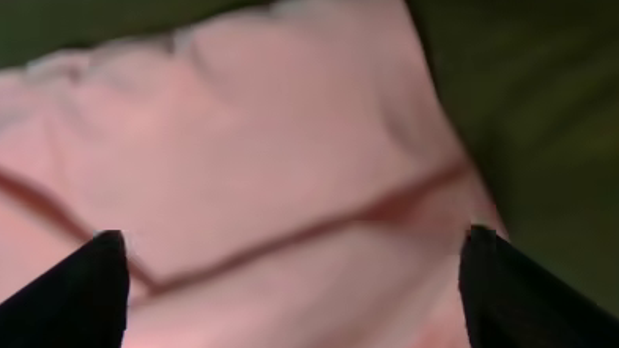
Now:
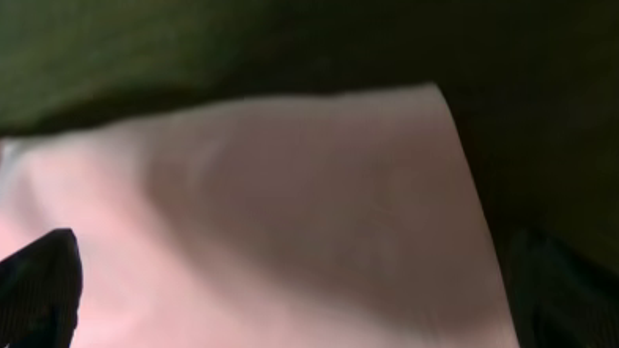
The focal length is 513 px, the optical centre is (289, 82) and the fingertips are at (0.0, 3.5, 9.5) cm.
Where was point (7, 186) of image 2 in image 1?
[185, 46]
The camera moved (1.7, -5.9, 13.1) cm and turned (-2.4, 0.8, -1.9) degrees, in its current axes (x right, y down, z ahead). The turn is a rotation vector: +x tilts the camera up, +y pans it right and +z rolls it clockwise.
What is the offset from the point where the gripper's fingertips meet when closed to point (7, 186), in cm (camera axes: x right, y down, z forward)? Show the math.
Same point in image 1: (185, 46)
Lens distortion: small
With the camera's turn undone = (185, 46) rotated by (2.4, -0.8, 1.9) degrees = (179, 21)
Disparity in x = 179 - 7 = 172 px
Pixels from centre = 179 - 289 = -110 px
Depth = (focal length × move right - pixels from centre × move ahead) / disparity = (513 × 1.7 - (-110) × 13.1) / 172 = (872.1 - (-1441)) / 172 = 2313.1 / 172 = 13.4 cm
Right of the camera = (x - centre x) × depth / focal length = (7 - 289) × 13.4 / 513 = -7.4 cm
Down from the camera = (y - centre y) × depth / focal length = (186 - 82) × 13.4 / 513 = 2.7 cm
From the fingertips = (right, down, depth) - fingertips = (-7.4, 2.7, 13.4) - (0.0, 3.5, 9.5) = (-7.4, -0.8, 3.9) cm
Would the fingertips close on that exact spot? no
